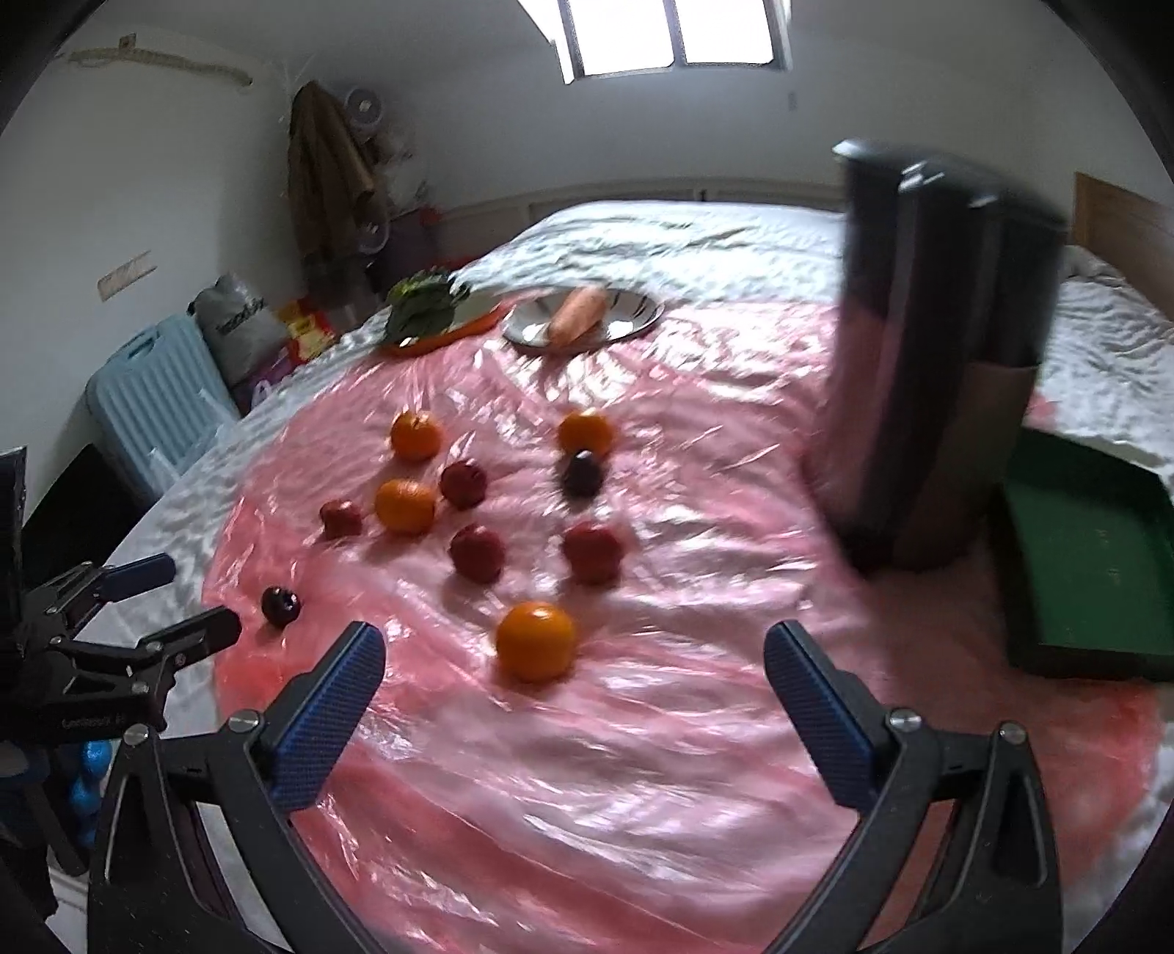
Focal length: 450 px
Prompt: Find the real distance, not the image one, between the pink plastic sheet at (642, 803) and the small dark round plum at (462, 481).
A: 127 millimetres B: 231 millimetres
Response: B

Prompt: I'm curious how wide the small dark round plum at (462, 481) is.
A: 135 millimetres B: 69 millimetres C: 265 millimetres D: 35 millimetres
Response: D

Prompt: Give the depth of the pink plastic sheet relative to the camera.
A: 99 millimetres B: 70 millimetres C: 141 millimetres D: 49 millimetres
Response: C

